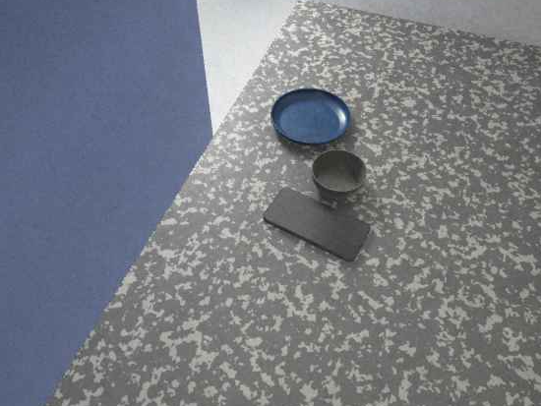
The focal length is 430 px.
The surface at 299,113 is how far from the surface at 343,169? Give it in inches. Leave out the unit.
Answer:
5.8
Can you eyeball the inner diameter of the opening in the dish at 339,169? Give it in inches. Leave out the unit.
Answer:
3.2
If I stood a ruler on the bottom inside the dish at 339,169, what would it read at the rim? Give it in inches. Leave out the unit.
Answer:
1.3
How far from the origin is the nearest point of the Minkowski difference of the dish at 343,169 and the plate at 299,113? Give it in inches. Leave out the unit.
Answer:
1.3
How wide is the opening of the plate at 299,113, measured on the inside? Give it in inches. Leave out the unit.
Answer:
5.3
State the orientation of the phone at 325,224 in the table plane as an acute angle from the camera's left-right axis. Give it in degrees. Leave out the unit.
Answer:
30
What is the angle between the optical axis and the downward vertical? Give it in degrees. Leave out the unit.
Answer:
37
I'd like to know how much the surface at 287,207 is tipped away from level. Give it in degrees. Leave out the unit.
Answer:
0
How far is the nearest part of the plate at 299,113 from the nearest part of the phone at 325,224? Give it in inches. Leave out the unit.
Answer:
3.6
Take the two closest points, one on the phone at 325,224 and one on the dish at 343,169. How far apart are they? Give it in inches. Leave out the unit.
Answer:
0.5
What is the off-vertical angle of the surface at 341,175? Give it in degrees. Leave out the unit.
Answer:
89
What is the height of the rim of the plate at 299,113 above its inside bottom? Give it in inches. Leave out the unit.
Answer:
0.6
